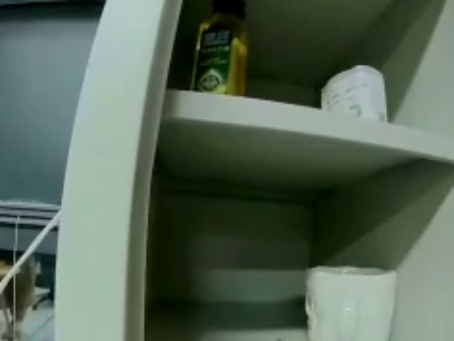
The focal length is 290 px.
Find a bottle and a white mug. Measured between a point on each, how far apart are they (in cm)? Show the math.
Bottle: at (222, 43), depth ≈ 27.1 cm
White mug: at (353, 311), depth ≈ 27.3 cm
Difference in the image plane ≈ 30.0 cm
Depth difference = 27.3 - 27.1 = 0.2 cm
Total distance = √(difference in the image plane² + depth difference²) = √(30.0² + 0.2²) = 30.0 cm
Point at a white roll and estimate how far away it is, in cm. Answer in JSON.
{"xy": [356, 91], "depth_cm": 26.7}
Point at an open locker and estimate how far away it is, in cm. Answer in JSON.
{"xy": [287, 141], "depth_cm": 22.5}
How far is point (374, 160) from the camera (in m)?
0.286
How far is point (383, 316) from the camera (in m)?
0.280
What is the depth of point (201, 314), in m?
0.428
